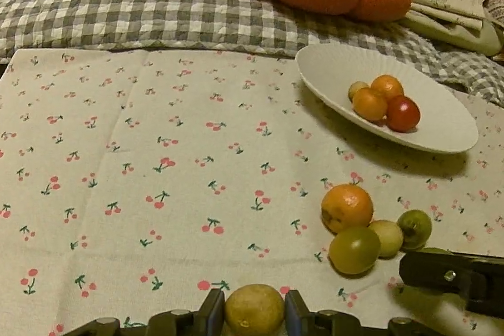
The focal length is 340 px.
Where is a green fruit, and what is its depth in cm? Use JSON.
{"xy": [354, 249], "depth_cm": 18.8}
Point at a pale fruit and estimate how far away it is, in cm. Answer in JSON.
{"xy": [255, 307], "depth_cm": 14.4}
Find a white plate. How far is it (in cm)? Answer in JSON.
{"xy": [328, 67], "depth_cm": 34.9}
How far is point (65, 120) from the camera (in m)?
0.260
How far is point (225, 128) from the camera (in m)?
0.283
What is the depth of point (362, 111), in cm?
31.0
